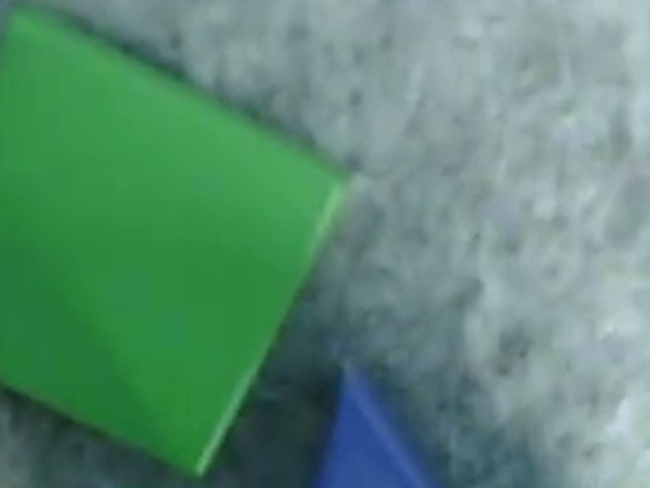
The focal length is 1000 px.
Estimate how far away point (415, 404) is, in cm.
11.3
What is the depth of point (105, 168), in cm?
9.7
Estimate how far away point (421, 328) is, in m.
0.110
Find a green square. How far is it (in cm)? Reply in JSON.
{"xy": [121, 248], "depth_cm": 9.9}
